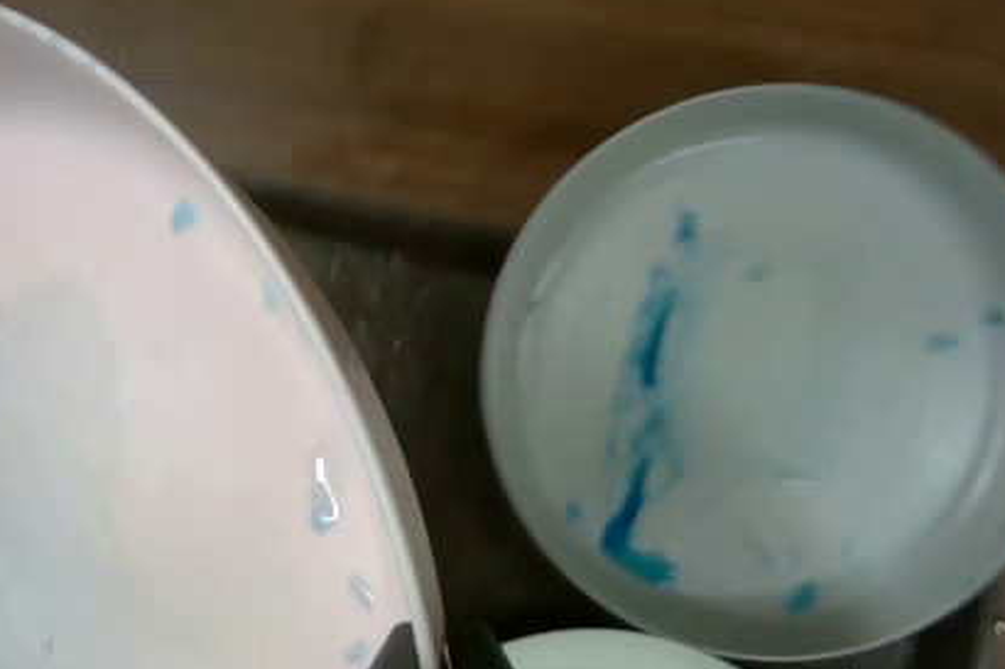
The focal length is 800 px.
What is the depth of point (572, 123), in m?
0.30
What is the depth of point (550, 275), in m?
0.28
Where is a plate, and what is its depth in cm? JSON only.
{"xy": [783, 356], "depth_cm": 27.1}
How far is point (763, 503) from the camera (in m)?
0.27
